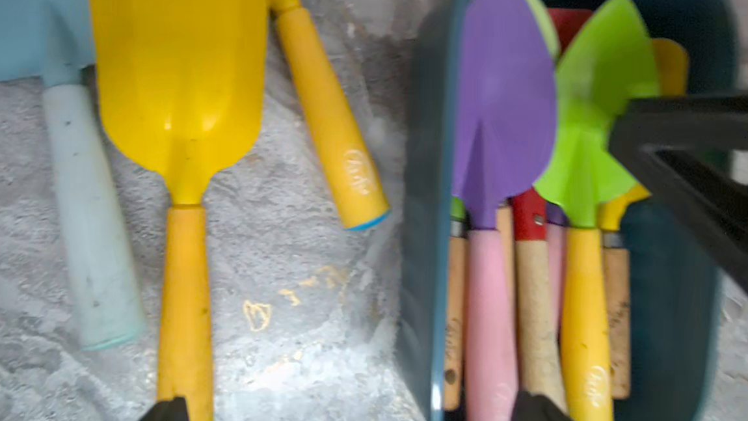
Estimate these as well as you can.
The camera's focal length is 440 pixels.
Operator: Compared with the jaws, is the pink handle at (x=489, y=310) on the left or the right?
Robot: Right.
Operator: The gripper must shift which way to line up with the purple shovel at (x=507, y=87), left or right?
Robot: Right.
Operator: How far must the end effector move forward until its tips are level with the pink handle at (x=489, y=310)?
Robot: About 9.5 cm.
Operator: Does the TCP fall short of the purple shovel after 8 cm along its heading?
Robot: Yes.
